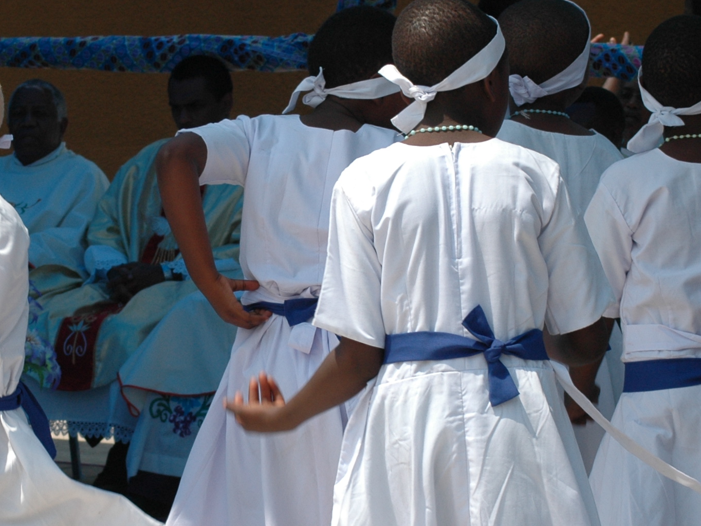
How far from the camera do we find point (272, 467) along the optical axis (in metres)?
7.61

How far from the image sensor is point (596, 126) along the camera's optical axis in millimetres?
12796

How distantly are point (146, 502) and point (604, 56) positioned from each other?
2684 mm

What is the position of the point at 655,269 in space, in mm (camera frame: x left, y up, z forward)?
(-626, -13, 7697)

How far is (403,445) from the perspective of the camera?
6.27m

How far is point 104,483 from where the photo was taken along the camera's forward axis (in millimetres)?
16197

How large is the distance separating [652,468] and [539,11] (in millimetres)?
1536

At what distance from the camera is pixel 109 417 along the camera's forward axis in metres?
15.2

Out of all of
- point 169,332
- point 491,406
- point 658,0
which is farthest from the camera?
point 658,0

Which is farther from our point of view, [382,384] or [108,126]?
[108,126]

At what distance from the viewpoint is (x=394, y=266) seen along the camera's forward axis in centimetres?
632

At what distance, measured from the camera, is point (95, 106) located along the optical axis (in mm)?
24372

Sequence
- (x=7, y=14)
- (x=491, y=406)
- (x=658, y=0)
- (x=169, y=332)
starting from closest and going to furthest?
(x=491, y=406), (x=169, y=332), (x=7, y=14), (x=658, y=0)

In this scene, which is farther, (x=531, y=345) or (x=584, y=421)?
(x=584, y=421)

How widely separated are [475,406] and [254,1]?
1937cm

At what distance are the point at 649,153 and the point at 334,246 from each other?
1433 millimetres

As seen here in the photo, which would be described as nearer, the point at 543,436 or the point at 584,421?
the point at 543,436

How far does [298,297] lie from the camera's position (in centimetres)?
771

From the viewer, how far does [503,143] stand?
6.38 m

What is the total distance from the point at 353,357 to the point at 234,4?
1911 centimetres

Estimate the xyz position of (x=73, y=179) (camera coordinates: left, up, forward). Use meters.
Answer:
(1.27, 0.38, 17.11)

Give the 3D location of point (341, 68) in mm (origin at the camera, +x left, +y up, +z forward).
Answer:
(19, 405, 7767)

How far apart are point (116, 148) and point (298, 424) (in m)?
18.1
